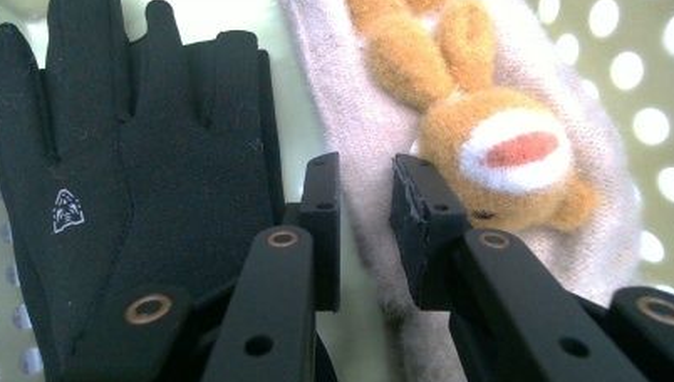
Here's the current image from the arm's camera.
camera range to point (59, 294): 113 mm.
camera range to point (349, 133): 126 mm.
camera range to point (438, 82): 111 mm.
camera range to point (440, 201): 84 mm.
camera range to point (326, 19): 130 mm.
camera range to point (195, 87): 124 mm.
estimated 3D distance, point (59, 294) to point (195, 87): 78 mm.
